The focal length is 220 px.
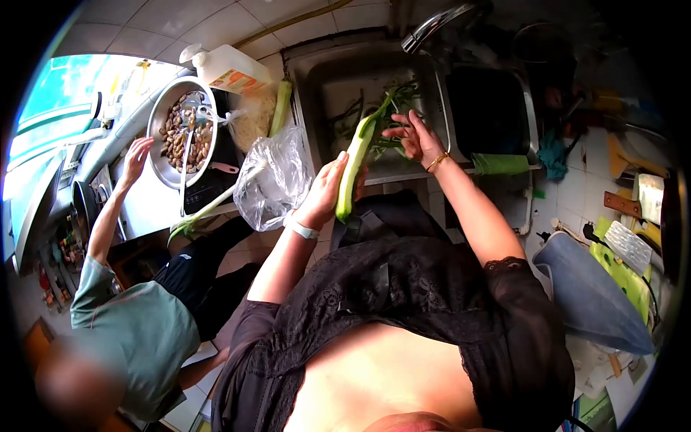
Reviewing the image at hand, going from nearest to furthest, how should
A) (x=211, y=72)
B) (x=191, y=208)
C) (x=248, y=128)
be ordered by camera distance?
(x=211, y=72)
(x=248, y=128)
(x=191, y=208)

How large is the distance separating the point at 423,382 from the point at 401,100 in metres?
0.758

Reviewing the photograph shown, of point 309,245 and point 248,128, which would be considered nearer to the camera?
point 309,245

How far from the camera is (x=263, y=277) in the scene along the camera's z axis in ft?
1.258

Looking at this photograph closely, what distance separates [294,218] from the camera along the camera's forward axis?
0.370 meters

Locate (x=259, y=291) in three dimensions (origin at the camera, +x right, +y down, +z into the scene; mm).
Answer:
(-156, 116, 379)

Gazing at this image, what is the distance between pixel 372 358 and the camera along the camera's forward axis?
20.0 cm

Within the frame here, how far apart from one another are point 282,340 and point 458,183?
384 mm

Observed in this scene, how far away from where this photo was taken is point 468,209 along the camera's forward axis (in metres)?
0.358

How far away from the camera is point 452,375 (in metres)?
0.157

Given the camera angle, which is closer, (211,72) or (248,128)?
(211,72)

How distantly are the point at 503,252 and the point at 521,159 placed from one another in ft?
1.412

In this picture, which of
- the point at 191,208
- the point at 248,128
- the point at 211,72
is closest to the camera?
the point at 211,72

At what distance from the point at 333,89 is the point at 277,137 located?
0.306 m

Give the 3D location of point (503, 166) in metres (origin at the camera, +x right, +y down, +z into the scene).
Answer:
(0.456, -0.178, 0.488)

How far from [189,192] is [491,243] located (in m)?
0.847

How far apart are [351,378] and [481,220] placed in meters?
0.327

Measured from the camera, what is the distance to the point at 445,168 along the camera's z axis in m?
0.379

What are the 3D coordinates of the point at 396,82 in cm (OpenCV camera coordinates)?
(18.4, -50.4, 62.5)

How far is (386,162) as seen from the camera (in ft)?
2.429

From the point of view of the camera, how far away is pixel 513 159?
1.643ft

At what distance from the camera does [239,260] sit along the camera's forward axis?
44.78 inches
